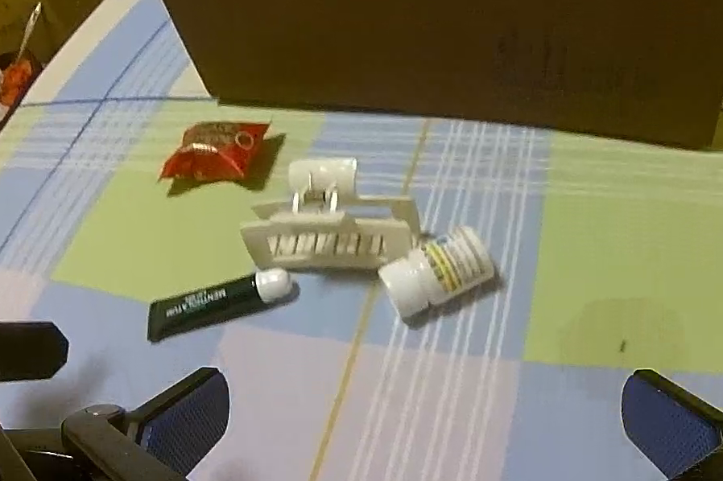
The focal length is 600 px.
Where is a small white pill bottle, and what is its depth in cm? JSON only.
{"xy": [452, 263], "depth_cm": 26.0}
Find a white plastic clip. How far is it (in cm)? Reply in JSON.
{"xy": [317, 227], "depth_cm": 26.8}
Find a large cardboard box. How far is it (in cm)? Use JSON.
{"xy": [532, 20], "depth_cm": 28.0}
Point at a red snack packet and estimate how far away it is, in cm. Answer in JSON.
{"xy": [219, 150], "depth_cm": 34.0}
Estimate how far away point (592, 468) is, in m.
0.217
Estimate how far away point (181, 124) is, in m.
0.404
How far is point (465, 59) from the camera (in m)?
0.315
